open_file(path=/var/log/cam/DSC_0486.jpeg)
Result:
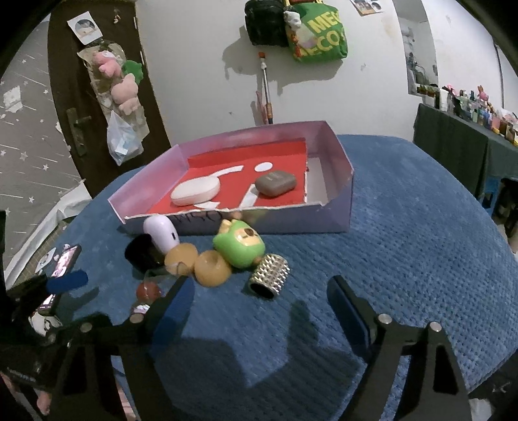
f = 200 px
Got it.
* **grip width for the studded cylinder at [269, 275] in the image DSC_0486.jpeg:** 26 millimetres
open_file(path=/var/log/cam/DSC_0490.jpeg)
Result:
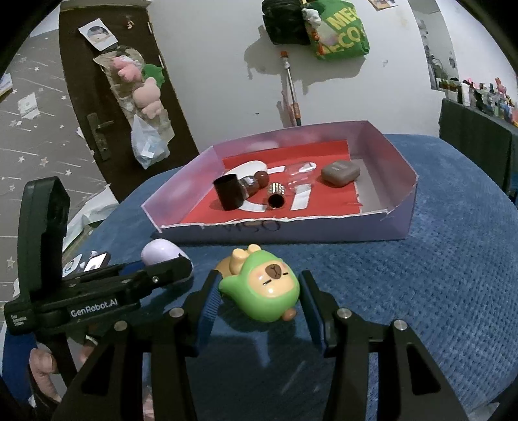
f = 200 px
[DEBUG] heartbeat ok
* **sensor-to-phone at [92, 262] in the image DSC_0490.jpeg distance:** 289 millimetres
